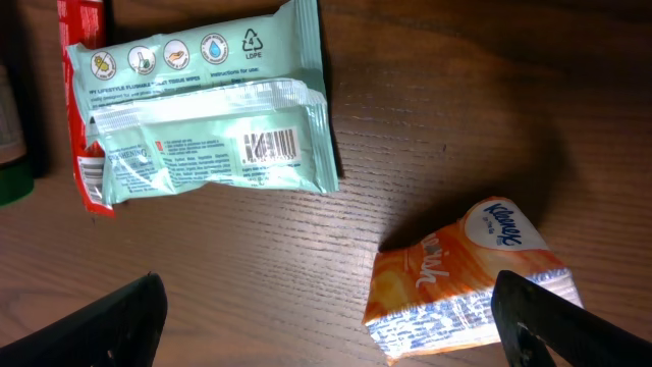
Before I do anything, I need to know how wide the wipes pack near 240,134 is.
4.4 cm
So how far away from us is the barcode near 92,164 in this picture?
18.7 cm
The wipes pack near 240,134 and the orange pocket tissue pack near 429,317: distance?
10.9 cm
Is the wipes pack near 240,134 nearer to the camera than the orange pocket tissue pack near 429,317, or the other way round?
the orange pocket tissue pack
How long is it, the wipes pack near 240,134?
11.6 cm
